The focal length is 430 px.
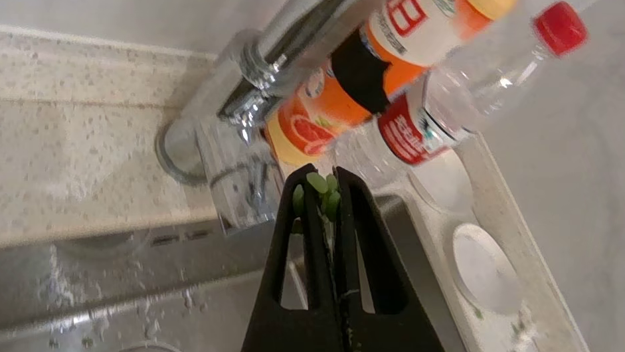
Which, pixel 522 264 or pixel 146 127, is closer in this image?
pixel 146 127

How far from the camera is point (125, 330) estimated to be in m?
0.415

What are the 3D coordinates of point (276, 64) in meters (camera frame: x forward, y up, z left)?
(0.225, 0.058, 0.019)

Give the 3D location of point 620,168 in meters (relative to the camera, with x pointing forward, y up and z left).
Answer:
(0.425, 0.007, -0.293)

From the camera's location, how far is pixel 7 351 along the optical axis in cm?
34.5

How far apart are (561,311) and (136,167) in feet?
1.432

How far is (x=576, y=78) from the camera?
45.1 cm

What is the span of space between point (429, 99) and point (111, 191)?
0.231 m

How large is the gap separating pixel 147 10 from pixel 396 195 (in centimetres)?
29.8

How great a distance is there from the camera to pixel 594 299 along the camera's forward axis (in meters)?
0.437

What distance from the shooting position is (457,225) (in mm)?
468

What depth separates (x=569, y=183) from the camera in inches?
17.91

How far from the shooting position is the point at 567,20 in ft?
0.912

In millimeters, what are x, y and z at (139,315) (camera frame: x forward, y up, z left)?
(427, -146, 182)

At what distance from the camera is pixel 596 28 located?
1.435ft

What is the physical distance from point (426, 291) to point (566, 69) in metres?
0.270

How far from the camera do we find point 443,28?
0.245 metres

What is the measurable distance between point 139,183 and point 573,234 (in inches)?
16.66

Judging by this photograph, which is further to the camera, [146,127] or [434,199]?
[434,199]

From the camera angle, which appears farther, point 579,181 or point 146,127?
point 579,181

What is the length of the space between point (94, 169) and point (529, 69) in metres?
0.294
